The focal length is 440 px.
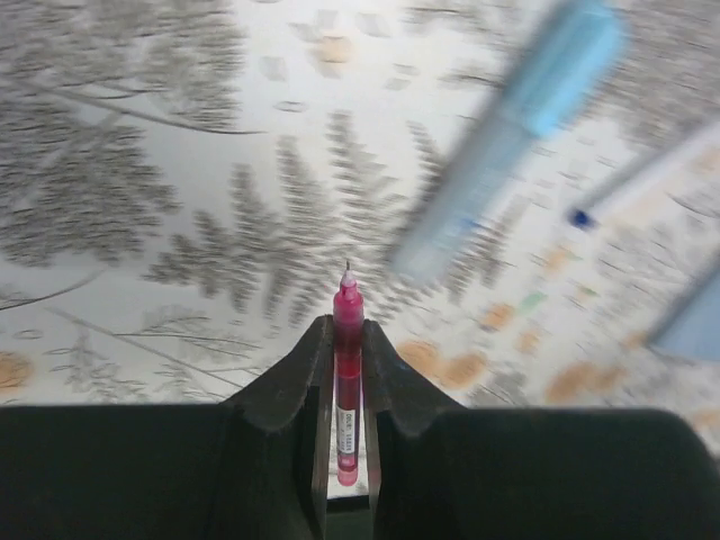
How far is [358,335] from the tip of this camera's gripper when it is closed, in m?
0.014

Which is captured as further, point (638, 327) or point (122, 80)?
point (638, 327)

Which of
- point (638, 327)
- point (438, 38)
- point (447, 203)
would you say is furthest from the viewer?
point (638, 327)

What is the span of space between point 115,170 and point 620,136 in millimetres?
203

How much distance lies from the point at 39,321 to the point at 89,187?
0.054 m

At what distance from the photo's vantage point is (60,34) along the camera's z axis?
4.33 inches

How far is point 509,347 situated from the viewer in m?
0.256

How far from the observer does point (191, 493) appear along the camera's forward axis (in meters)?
0.031

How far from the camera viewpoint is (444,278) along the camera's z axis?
20.7 centimetres

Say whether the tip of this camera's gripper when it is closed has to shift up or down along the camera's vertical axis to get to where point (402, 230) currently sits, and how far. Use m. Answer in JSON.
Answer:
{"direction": "up", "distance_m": 0.036}

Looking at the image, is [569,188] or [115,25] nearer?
[115,25]

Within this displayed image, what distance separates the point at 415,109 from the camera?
154 mm

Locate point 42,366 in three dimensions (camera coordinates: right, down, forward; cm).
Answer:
(-11.4, 3.4, 16.0)

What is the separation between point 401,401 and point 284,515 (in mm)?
27

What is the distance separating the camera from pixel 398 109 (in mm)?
152

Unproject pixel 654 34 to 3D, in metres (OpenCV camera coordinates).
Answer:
(0.118, -0.094, 0.170)

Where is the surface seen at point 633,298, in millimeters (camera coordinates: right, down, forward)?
(178, 15, 275)

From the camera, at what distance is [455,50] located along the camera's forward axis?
14.7 cm

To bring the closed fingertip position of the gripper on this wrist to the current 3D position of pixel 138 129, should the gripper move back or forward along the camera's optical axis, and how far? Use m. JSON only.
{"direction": "back", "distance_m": 0.021}

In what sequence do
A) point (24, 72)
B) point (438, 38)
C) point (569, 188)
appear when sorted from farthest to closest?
point (569, 188) > point (438, 38) > point (24, 72)

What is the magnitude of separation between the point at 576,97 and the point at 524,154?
0.025 m

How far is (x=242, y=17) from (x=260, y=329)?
0.115m

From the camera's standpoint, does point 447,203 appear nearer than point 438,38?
No

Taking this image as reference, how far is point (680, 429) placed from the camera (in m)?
0.033

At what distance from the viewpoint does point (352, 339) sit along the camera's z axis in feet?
0.447

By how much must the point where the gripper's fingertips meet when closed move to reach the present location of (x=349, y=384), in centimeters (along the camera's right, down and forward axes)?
(0.1, 1.8, -0.5)
